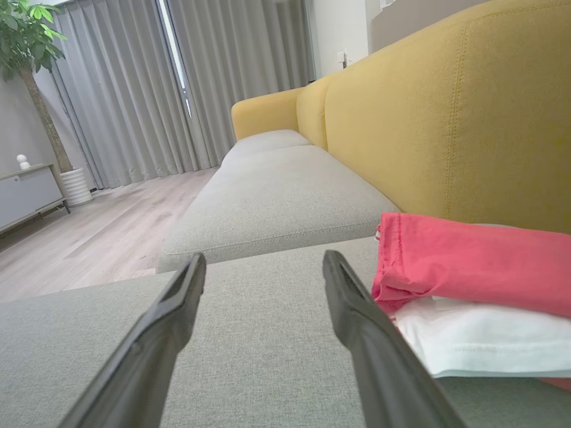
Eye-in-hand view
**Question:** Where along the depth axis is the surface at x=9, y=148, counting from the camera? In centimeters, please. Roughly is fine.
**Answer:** 245

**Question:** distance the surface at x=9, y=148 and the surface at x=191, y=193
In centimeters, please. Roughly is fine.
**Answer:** 173

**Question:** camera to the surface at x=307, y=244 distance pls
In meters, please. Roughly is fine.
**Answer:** 0.59

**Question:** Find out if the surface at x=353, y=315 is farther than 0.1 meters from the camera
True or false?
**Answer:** false

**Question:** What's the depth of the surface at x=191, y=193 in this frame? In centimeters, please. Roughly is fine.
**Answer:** 254

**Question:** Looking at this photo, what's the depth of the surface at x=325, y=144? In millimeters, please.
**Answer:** 1648

